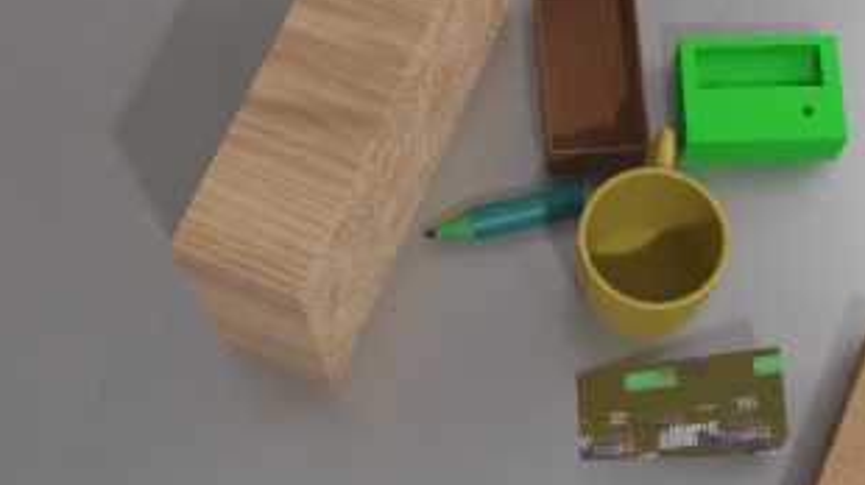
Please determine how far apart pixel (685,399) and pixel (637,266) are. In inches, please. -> approximately 3.3 inches
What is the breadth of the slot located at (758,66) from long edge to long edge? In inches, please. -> approximately 1.0 inches
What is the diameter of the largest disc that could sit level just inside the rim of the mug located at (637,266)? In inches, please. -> approximately 2.8 inches
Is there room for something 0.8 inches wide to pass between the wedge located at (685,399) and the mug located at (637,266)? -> no
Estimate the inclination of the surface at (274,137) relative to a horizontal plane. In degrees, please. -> approximately 0 degrees
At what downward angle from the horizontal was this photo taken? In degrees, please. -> approximately 70 degrees
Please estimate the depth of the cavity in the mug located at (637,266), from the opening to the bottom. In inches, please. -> approximately 2.7 inches
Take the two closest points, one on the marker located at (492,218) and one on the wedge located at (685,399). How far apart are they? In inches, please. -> approximately 3.3 inches
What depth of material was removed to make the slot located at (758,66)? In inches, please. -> approximately 0.5 inches
